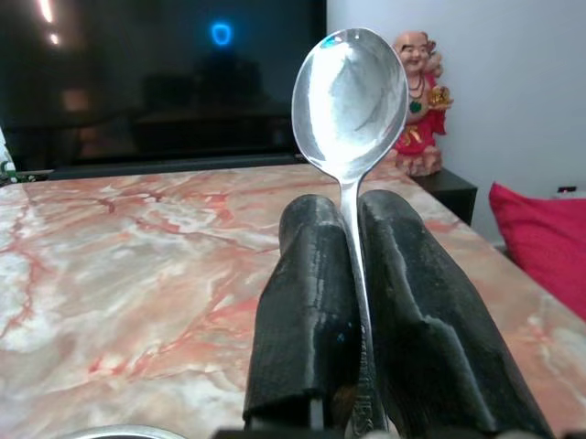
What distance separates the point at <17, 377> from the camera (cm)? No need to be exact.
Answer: Approx. 31 centimetres.
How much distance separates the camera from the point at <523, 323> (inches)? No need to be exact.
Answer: Approx. 14 inches.
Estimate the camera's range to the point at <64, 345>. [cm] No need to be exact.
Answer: Approx. 34 centimetres.
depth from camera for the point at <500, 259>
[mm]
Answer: Approx. 453 millimetres.
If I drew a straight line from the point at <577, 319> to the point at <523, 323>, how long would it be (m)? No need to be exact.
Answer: Approx. 0.06 metres.
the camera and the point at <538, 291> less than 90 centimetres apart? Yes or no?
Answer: Yes.
